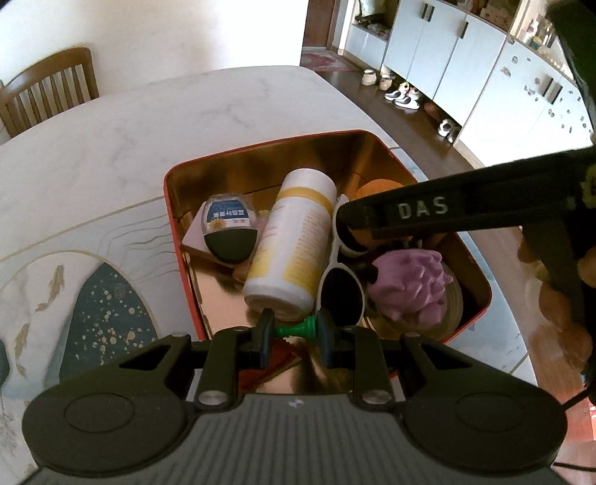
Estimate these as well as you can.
**How much distance separates the camera from the surface at (433, 403)? Tell me briefly.**
The surface at (433, 403) sits about 53 millimetres away.

**How much distance separates the camera from the egg-shaped case seen at (231, 230)? Tell me briefly.**
The egg-shaped case seen at (231, 230) sits about 177 millimetres away.

**How much distance separates the camera from the purple lumpy toy seen at (410, 285)? Tell me briefly.**
The purple lumpy toy seen at (410, 285) sits about 144 millimetres away.

**How much distance separates the camera from the surface at (482, 142)? Tell me briefly.**
The surface at (482, 142) sits about 1448 millimetres away.

**How much distance separates the camera from the red tin seen at (175, 224)? Tell me briefly.**
The red tin seen at (175, 224) sits about 160 millimetres away.

**How much distance separates the camera from the marble table seen at (149, 123)? Tell me briefly.**
The marble table seen at (149, 123) sits about 301 millimetres away.

